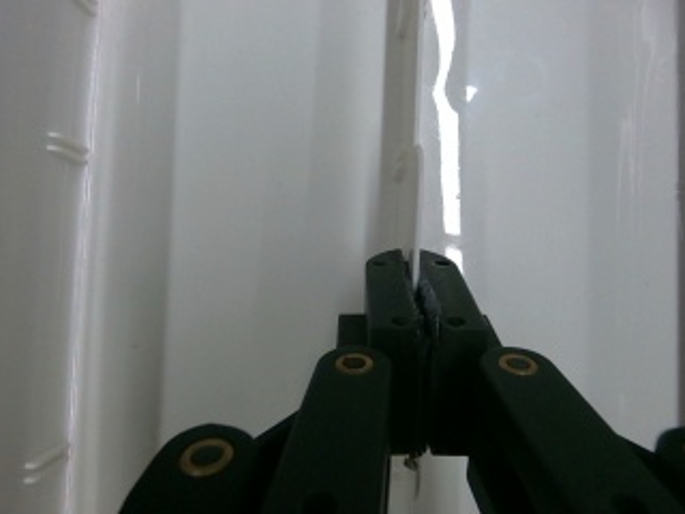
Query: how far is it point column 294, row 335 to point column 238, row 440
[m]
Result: 0.116 m
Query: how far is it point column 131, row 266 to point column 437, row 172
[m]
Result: 0.122 m
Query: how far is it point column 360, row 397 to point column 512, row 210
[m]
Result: 0.139 m
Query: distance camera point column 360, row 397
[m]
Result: 0.067 m
